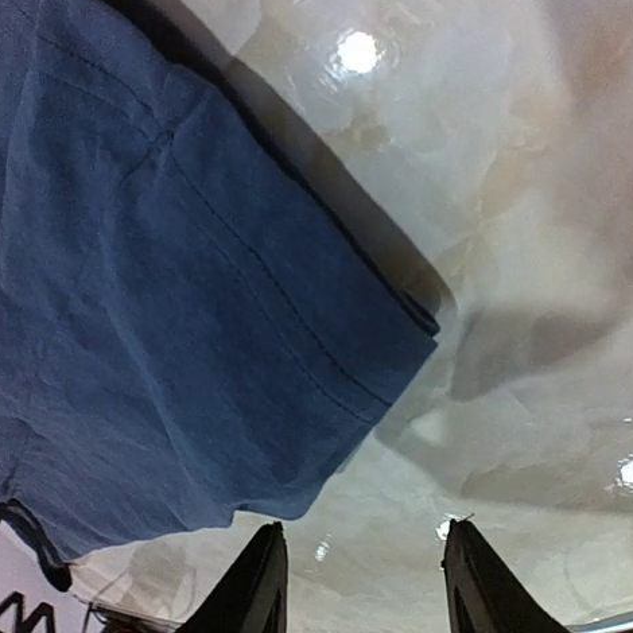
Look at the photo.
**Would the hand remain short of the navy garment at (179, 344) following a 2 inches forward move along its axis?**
No.

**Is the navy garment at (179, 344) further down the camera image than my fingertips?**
No.

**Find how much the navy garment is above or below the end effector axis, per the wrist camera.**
1.5 inches up.

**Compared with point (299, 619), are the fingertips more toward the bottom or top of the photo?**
Top.

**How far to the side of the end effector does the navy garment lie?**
1.7 inches left.

